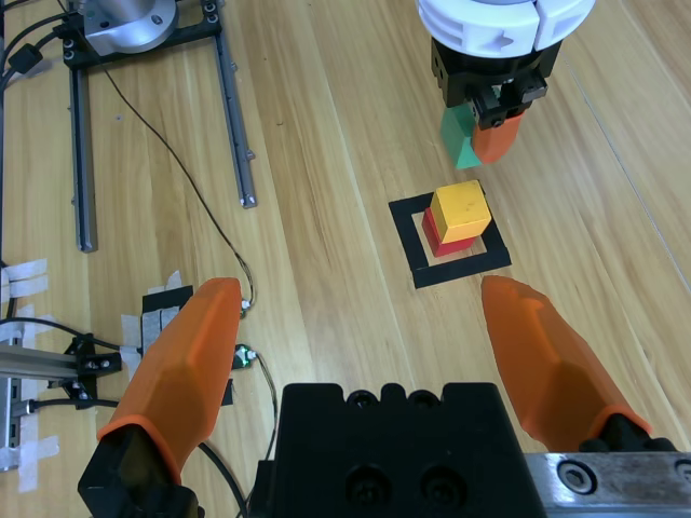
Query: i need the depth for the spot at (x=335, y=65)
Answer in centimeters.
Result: 53
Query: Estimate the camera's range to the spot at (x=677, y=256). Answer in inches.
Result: 17
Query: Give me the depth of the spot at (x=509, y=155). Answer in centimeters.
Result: 47
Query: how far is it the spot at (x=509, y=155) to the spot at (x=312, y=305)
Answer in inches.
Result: 11
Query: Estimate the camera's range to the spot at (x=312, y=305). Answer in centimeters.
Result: 44
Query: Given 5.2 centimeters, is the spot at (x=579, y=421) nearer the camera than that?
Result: no
